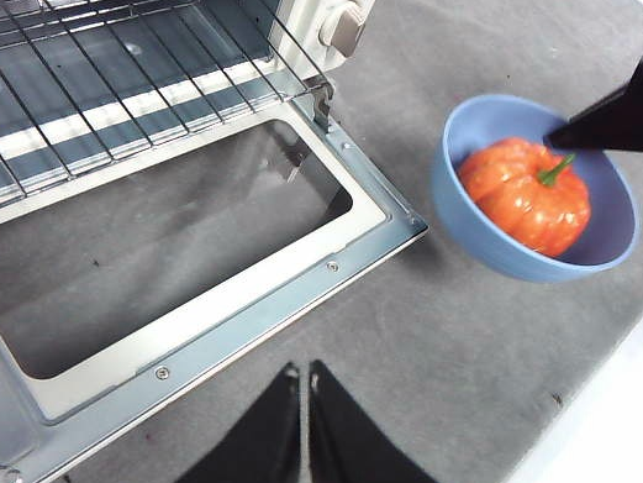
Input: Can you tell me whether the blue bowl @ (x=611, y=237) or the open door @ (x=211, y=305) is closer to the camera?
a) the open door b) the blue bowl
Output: a)
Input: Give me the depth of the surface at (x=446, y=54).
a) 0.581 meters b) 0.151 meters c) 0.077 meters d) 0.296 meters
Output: a)
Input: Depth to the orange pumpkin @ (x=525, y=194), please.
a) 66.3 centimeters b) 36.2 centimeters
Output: b)
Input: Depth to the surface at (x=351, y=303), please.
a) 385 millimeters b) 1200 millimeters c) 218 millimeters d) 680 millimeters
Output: a)
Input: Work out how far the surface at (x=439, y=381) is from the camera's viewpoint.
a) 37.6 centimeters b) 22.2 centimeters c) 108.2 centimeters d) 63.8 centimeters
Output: a)
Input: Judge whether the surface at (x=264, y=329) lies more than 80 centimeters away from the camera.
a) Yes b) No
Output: b)
